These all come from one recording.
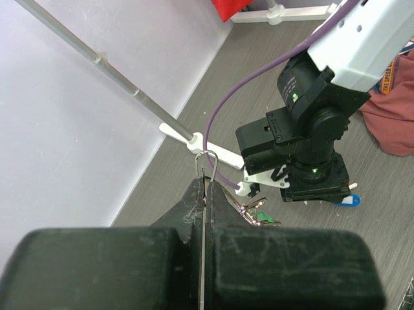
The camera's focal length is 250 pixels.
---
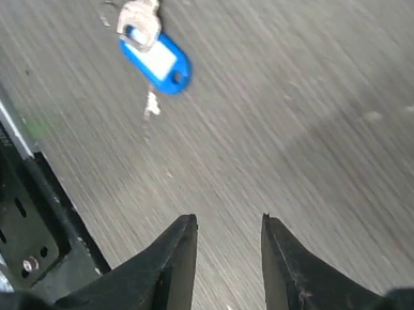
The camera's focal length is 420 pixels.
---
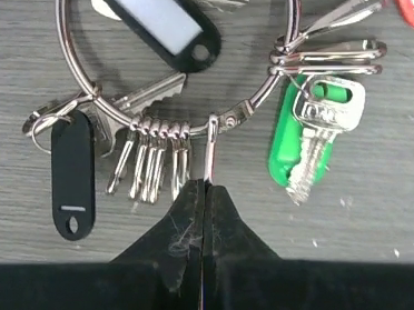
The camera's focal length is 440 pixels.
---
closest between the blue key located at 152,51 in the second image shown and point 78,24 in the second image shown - The blue key located at 152,51 in the second image shown.
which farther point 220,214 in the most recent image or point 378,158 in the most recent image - Point 378,158 in the most recent image.
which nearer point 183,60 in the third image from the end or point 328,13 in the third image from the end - Point 328,13 in the third image from the end.
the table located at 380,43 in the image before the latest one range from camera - 151mm.
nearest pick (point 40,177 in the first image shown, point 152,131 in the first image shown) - Point 40,177 in the first image shown.
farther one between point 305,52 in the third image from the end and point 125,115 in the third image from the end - Point 125,115 in the third image from the end.
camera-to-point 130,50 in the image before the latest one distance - 219mm.
